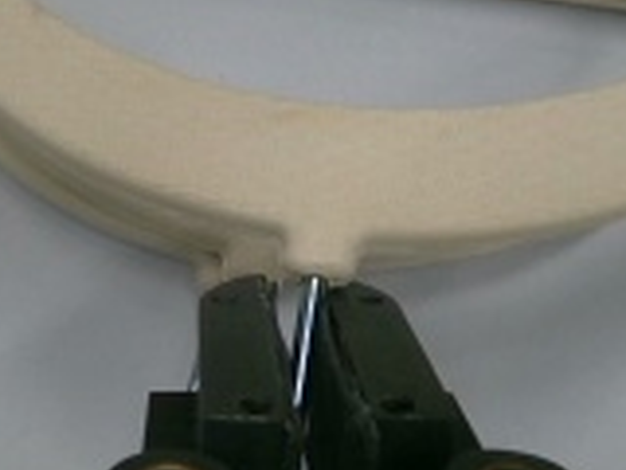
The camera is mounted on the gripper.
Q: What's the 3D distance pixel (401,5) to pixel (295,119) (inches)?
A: About 3.4 inches apart.
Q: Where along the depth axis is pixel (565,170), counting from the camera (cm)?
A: 8.7 centimetres, roughly.
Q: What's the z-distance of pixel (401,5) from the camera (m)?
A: It's 0.166 metres away.
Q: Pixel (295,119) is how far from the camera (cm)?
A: Looks like 8.7 centimetres.
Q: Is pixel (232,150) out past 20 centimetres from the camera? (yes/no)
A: No
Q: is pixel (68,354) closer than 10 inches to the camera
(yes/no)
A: Yes
